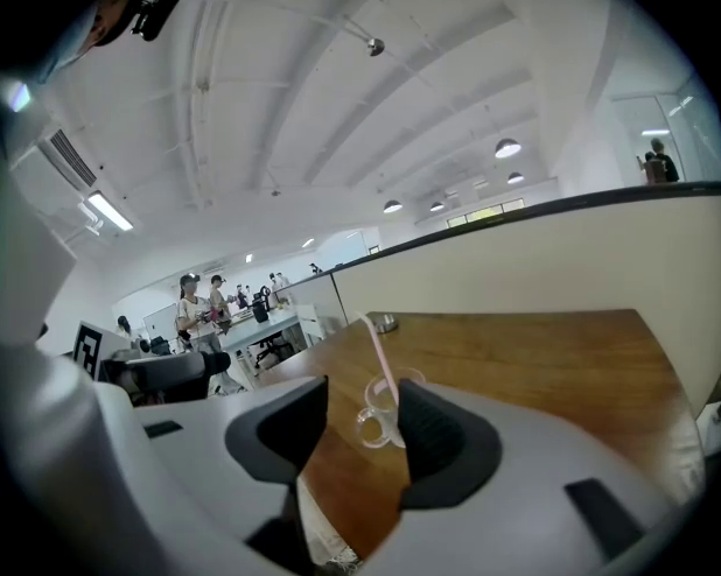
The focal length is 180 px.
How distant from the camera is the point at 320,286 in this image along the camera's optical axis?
1281mm

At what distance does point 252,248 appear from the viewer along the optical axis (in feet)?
12.29

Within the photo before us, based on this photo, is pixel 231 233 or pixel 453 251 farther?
pixel 231 233

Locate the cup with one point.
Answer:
[377,420]

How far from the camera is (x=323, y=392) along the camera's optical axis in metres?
0.09

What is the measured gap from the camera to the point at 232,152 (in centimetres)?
219.7

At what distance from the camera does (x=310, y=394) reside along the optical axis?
8.0 centimetres

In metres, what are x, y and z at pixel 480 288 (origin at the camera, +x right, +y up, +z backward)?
(0.372, -0.001, -0.485)

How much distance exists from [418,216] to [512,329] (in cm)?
604.4

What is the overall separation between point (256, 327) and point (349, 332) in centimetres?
123.6

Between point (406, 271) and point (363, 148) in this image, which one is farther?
point (363, 148)

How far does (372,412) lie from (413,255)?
0.56 metres

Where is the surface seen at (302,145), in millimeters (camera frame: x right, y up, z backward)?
(-1156, 2831, -2859)

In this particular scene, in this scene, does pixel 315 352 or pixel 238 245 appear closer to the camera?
pixel 315 352

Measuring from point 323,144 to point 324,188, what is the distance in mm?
1449

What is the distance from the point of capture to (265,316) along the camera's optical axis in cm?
162.9

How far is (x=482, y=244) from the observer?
0.44 m

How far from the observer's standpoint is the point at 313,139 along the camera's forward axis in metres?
2.81
